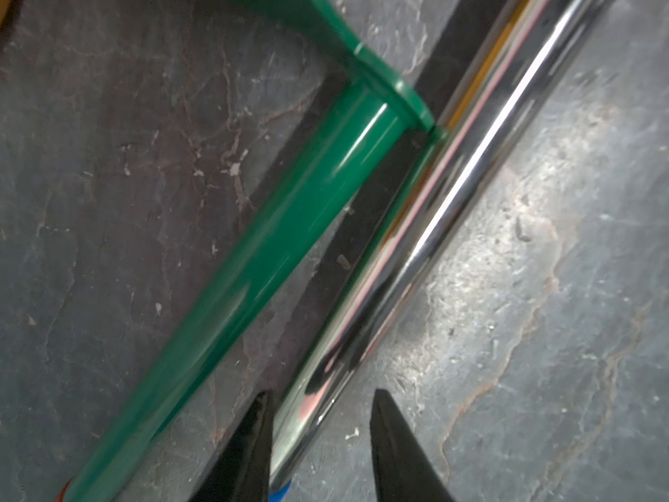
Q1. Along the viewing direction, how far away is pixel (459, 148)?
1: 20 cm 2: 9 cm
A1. 2

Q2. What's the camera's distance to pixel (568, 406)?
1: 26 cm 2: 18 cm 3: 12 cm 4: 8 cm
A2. 3

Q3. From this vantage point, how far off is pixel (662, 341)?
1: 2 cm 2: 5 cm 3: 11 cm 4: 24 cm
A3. 3

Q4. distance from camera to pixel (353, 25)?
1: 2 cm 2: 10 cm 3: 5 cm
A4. 2

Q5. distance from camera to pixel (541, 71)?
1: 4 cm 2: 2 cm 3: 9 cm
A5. 3

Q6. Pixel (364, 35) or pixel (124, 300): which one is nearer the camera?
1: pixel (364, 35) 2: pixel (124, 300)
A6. 1

